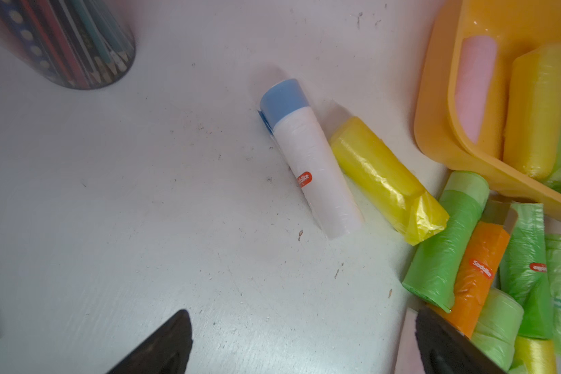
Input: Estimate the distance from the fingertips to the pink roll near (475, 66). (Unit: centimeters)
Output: It measures 33.5 cm.
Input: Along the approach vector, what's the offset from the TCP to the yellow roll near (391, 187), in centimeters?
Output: Estimated 13.7 cm.
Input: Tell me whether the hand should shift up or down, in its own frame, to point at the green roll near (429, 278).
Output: Move down.
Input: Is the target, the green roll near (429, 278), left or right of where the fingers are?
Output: The answer is right.
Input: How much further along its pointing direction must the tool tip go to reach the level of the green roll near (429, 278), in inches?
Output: 4.2 in more.
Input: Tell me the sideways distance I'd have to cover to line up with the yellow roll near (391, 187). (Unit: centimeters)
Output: It comes to 8.8 cm right.
